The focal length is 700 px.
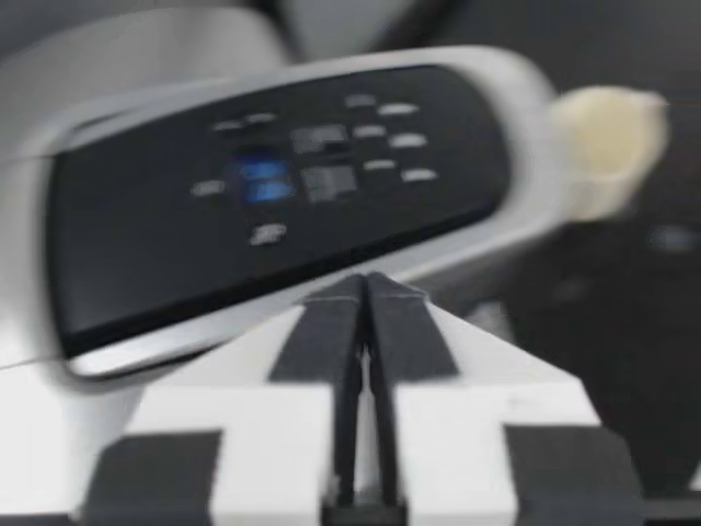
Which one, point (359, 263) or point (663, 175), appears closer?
point (359, 263)

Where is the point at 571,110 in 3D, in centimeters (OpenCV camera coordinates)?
(14.8, -11.1, 52.0)

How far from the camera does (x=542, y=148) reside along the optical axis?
27.4 cm

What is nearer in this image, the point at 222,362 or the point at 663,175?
the point at 222,362

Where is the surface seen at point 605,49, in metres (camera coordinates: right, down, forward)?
(0.205, -0.185, 0.616)

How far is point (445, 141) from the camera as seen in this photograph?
0.268 metres

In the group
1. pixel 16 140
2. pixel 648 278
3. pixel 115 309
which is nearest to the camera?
pixel 115 309

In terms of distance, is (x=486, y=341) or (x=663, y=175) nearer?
(x=486, y=341)

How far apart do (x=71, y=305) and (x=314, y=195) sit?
3.75 inches

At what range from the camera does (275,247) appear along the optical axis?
0.819 feet

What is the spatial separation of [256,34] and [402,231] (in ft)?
0.439

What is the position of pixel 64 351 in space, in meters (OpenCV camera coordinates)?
(-0.108, 0.032, 0.246)

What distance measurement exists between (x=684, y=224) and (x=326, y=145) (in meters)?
0.383

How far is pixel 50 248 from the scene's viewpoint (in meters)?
0.261

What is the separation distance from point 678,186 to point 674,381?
158 mm

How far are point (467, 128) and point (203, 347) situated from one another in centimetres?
12.9

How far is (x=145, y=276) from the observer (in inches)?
9.76

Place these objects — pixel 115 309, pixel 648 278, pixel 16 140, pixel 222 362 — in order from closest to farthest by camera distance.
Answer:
pixel 222 362
pixel 115 309
pixel 16 140
pixel 648 278

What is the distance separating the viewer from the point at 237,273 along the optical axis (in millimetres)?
246

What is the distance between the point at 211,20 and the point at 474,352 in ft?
0.930

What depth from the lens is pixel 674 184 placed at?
0.560 meters

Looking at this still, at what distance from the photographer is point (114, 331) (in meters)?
0.244

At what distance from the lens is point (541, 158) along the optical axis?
0.893 ft
